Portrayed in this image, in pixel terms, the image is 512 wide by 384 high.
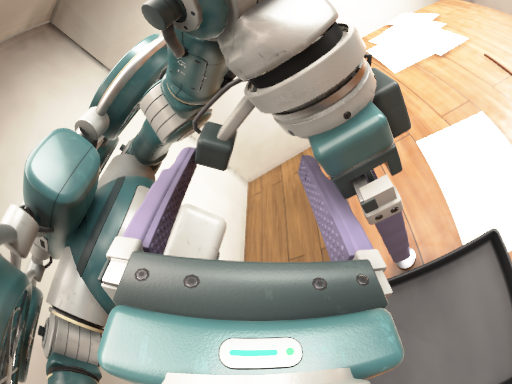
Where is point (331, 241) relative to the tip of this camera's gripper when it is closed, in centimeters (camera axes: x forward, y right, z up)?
(-6.6, 4.3, -4.9)

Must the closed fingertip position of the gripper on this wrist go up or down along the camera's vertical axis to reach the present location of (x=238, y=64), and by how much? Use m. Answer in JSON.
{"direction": "up", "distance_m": 0.030}

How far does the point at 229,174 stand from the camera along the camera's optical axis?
2056mm

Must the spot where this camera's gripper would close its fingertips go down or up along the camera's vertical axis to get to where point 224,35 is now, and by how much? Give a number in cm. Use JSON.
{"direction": "up", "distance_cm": 4.5}

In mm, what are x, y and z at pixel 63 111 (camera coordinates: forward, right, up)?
(890, -1178, 492)

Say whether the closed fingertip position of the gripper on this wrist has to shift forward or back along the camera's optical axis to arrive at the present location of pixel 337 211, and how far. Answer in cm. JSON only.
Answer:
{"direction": "back", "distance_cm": 6.0}

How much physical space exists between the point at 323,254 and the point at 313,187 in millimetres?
1243

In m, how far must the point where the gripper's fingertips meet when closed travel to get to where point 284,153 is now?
1.836

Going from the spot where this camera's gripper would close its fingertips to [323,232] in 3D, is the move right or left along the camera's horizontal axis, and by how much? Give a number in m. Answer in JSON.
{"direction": "right", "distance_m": 0.042}

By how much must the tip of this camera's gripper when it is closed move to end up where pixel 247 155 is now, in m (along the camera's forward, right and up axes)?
(1.813, -0.073, 0.312)

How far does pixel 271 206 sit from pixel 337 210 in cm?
171.6

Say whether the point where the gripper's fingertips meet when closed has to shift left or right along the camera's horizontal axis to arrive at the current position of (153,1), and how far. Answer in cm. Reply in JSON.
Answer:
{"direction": "left", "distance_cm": 3.2}

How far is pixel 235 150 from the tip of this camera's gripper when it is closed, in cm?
181.4

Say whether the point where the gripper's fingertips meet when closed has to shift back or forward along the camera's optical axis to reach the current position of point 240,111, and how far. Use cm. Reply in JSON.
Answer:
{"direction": "back", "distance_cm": 4.7}

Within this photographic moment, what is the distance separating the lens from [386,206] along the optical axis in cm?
9.8

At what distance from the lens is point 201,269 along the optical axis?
59 mm

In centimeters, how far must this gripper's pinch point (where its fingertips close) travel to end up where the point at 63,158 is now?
22.5

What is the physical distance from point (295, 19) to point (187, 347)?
0.361ft

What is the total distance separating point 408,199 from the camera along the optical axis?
0.372 meters

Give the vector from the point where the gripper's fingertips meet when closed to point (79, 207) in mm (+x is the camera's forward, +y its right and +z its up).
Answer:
(38, -211, -44)
